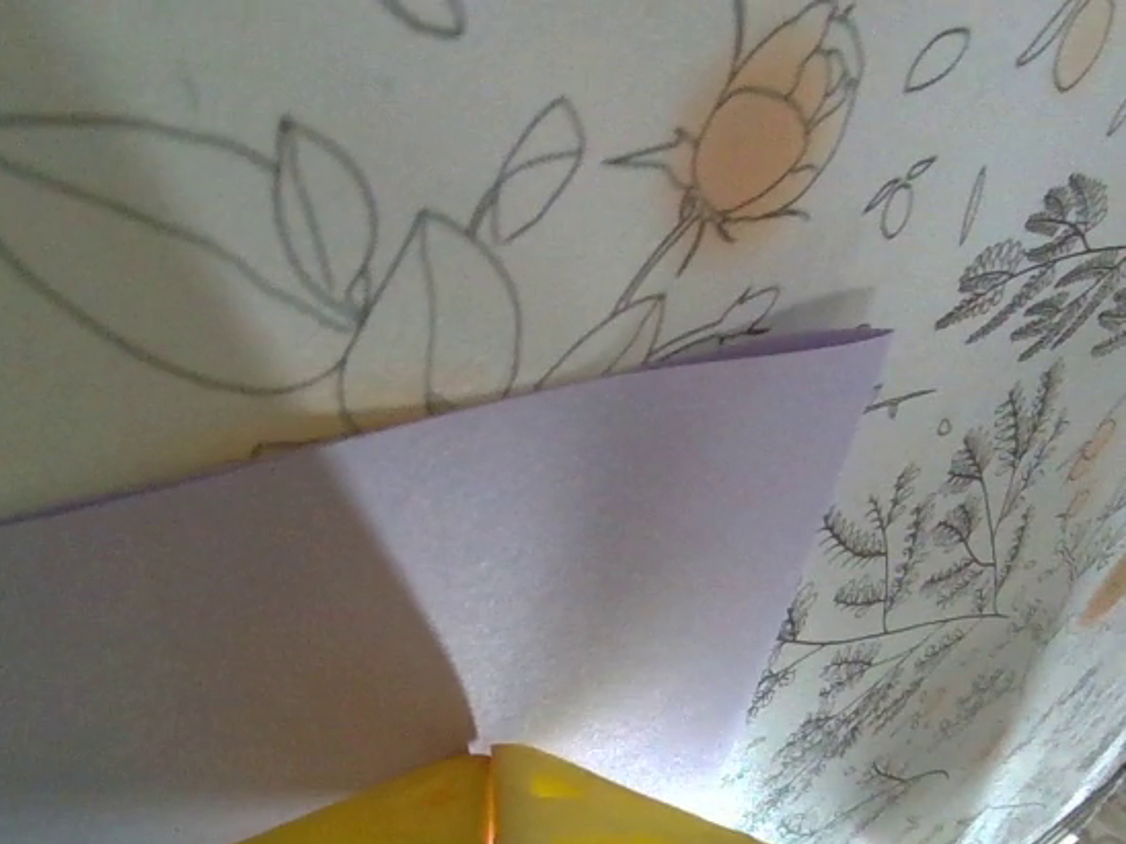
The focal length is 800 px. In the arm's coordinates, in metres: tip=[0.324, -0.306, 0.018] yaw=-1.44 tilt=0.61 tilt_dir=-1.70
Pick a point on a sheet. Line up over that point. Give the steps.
Sheet: pixel (592, 534)
Spot straight below the gripper: (484, 778)
Error right in the image ≈ 0.012 m
Error up in the image ≈ 0.032 m
Image right, in the arm's axes = (cos(yaw), sin(yaw)) = (cos(-1.44), sin(-1.44)) = (0.130, -0.991)
Image up, in the arm's axes = (-sin(yaw), cos(yaw)) = (0.991, 0.130)
Move = error right × image right + error up × image up = 0.012 × (0.130, -0.991) + 0.032 × (0.991, 0.130) = (0.033, -0.008) m
New position = tip + move = (0.324, -0.306) + (0.033, -0.008) = (0.357, -0.314) m
Length of the move = √(0.033² + (-0.008)²) = 0.034 m
Already lined up (within 0.02 m)? 0.034 ≥ 0.02, so no
